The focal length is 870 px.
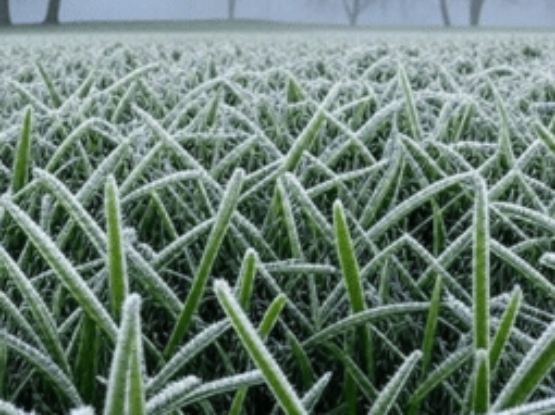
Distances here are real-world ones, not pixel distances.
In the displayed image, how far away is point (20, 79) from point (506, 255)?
1762mm

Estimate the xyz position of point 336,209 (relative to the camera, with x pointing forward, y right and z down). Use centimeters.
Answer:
(62, 4, 0)

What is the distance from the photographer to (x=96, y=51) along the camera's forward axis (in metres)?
3.56

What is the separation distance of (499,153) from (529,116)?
1.55 ft

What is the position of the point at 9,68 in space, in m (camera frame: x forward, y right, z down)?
(2.59, -0.83, -0.43)

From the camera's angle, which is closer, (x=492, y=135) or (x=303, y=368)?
(x=303, y=368)

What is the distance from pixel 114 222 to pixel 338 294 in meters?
0.22

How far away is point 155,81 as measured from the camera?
82.1 inches

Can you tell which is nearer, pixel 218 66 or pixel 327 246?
pixel 327 246

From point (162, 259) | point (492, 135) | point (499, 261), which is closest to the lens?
point (162, 259)

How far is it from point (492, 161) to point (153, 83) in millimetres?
1183

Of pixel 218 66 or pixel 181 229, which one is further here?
pixel 218 66

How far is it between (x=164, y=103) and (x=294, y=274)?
98 cm

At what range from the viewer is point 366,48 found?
3.48 m

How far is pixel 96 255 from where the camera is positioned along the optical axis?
84 cm

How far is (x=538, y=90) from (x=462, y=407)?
4.43ft

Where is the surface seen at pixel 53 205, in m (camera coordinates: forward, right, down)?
(0.84, -0.22, 0.00)

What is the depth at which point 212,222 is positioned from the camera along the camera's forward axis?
781 millimetres

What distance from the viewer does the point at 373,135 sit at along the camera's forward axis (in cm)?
130

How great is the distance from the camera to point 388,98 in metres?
1.67

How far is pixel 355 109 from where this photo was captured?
1.47 meters

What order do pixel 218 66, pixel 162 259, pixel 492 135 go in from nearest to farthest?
pixel 162 259, pixel 492 135, pixel 218 66

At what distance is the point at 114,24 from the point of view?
26050 millimetres
